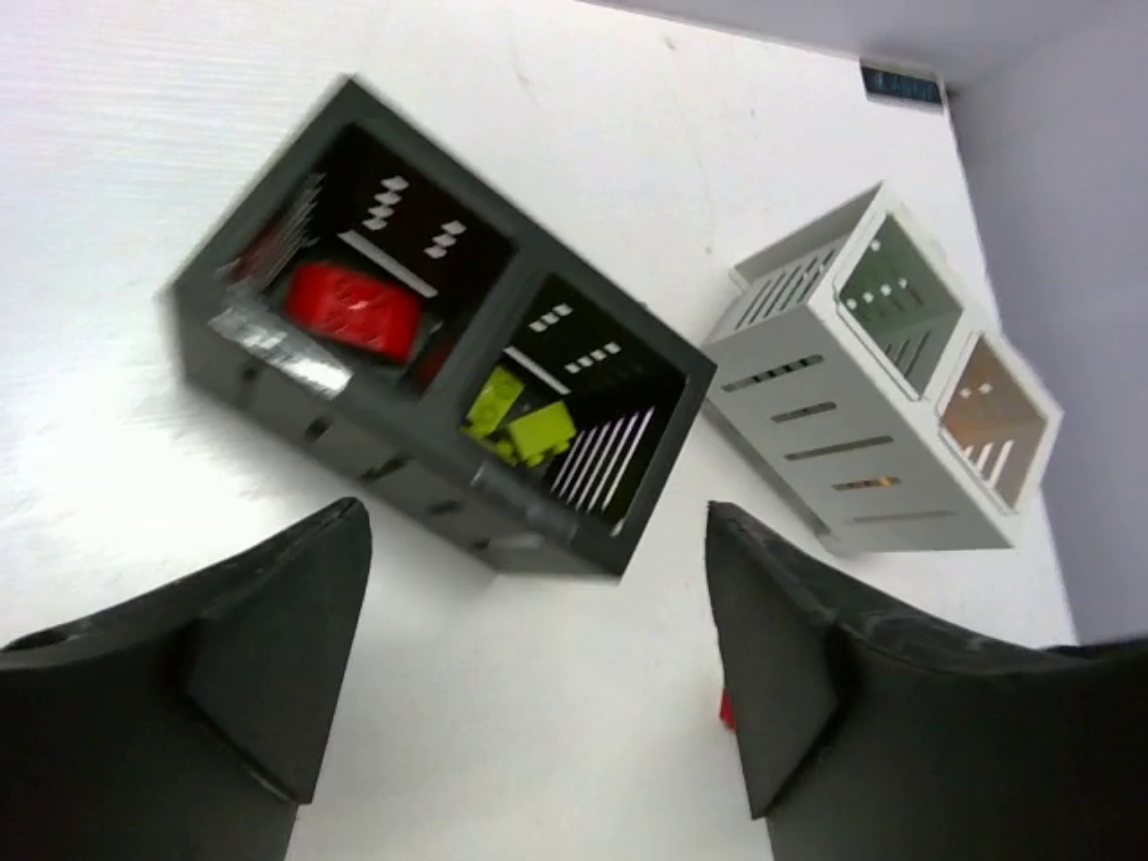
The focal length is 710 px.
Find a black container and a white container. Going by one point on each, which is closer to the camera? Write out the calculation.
Black container: pixel (361, 192), depth ≈ 28.9 cm
White container: pixel (874, 386), depth ≈ 35.8 cm
Depths: 28.9 < 35.8
Closer to the camera: black container
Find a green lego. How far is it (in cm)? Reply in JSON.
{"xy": [540, 434], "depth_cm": 34.6}
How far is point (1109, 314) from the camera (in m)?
0.609
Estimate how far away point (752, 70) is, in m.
0.541
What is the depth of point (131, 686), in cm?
6.8
